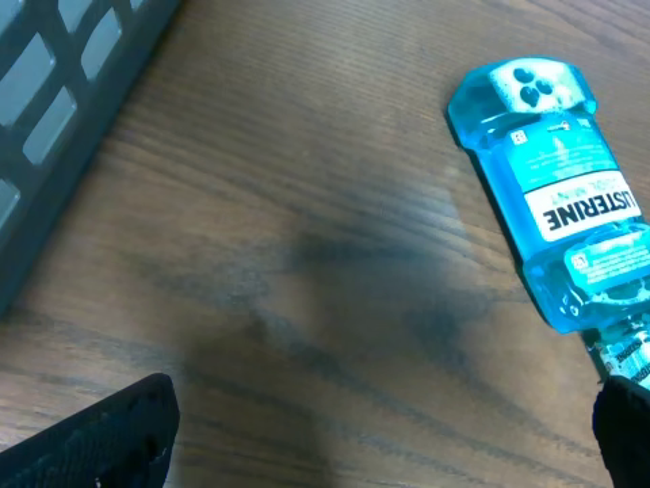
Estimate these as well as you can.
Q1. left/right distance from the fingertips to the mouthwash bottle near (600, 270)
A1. right 9.4 centimeters

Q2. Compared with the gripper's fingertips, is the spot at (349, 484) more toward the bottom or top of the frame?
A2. bottom

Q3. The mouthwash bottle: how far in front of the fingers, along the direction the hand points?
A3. 9.2 centimeters

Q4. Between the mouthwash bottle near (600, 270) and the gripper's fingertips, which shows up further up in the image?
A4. the mouthwash bottle near (600, 270)

